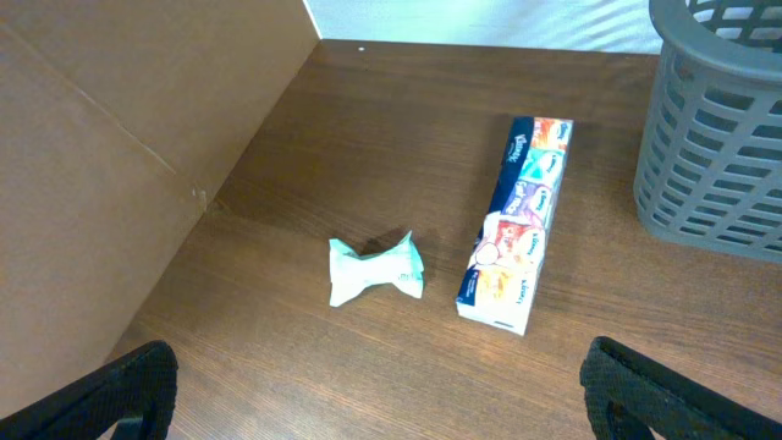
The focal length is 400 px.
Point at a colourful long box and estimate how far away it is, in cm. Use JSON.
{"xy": [495, 297], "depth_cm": 40.6}
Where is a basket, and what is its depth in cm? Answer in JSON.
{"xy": [706, 187], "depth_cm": 32.2}
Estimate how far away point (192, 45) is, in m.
0.572
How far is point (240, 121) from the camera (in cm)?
68.5
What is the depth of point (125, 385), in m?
0.076
